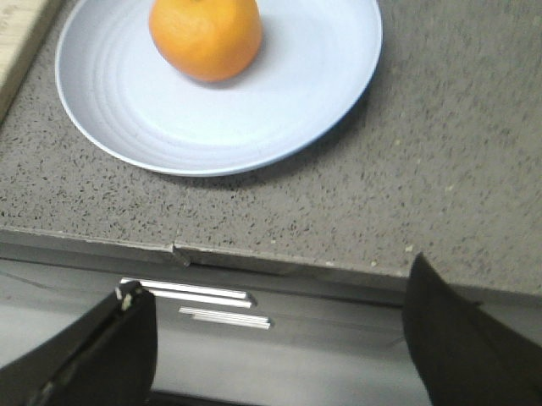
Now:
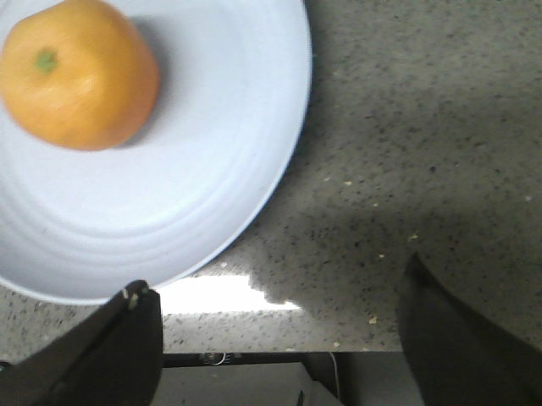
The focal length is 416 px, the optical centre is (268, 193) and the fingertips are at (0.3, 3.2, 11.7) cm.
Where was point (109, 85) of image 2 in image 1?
[236, 20]
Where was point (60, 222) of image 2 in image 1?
[151, 132]
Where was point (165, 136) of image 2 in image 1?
[252, 87]
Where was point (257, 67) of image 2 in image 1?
[334, 53]
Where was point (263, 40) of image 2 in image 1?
[342, 35]
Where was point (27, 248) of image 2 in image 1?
[120, 140]
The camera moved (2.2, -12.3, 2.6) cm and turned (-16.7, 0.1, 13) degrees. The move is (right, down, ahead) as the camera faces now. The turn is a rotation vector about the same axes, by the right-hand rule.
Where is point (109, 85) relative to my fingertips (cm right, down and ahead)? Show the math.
In image 1: (236, 20)
Lens distortion: small
Without the rotation = (236, 20) rotated by (16.7, -0.1, -13) degrees = (168, -131)
Disparity in y = -131 − 85 = -216 px
Pixels from centre = -131 − 193 = -324 px
Depth = (focal length × move down − pixels from centre × move ahead) ÷ disparity = (416 × (-12.3) − (-324) × 2.6) ÷ (-216) = (-5116.8 − (-842.4)) ÷ (-216) = -4274.4 ÷ (-216) = 19.8 cm
Right of the camera = (x − centre x) × depth ÷ focal length = (109 − 268) × 19.8 ÷ 416 = -7.6 cm
Down from the camera = (y − centre y) × depth ÷ focal length = (85 − 193) × 19.8 ÷ 416 = -5.1 cm
From the fingertips = (right, down, depth) − fingertips = (-7.6, -5.1, 19.8) − (0.3, 3.2, 11.7) = (-7.9, -8.3, 8.1) cm
Is that point where the fingertips would close? no
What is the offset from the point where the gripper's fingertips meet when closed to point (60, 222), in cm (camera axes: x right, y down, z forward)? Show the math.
In image 1: (151, 132)
Lens distortion: small
Without the rotation = (151, 132) rotated by (16.7, -0.1, -13) degrees = (115, 32)
Disparity in y = 32 − 222 = -190 px
Pixels from centre = 32 − 193 = -161 px
Depth = (focal length × move down − pixels from centre × move ahead) ÷ disparity = (416 × (-12.3) − (-161) × 2.6) ÷ (-190) = (-5116.8 − (-418.6)) ÷ (-190) = -4698.2 ÷ (-190) = 24.7 cm
Right of the camera ≈ -12.2 cm
Down from the camera ≈ 1.8 cm
From the fingertips = (right, down, depth) − fingertips = (-12.2, 1.8, 24.7) − (0.3, 3.2, 11.7) = (-12.5, -1.4, 13.0) cm
Is that point where the fingertips would close? no
